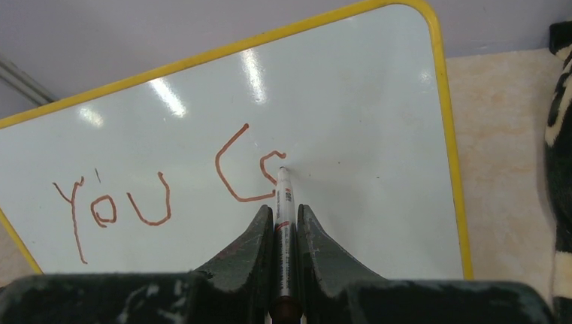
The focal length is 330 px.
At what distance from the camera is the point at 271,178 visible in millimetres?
224

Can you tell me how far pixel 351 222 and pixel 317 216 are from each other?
2.4 cm

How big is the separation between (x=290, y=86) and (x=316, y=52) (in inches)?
0.99

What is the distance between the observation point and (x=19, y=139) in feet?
0.791

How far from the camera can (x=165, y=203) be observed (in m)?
0.243

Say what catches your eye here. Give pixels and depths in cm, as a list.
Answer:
- marker [282, 234]: 11.9 cm

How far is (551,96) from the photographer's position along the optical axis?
0.378 metres

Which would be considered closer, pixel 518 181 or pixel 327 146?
pixel 327 146

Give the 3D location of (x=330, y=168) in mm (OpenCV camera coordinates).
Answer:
(29, 5, 214)

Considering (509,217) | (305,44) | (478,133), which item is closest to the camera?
(305,44)

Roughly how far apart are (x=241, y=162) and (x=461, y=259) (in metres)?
0.167

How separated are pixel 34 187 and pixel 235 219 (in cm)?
15.9

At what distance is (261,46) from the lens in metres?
0.196

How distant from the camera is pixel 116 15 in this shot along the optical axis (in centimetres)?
52.2

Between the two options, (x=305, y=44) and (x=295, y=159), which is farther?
(x=295, y=159)

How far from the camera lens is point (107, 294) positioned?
0.110 feet

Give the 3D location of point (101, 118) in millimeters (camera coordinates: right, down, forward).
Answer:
(-127, -30, 227)

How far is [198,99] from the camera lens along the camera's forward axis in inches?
8.39
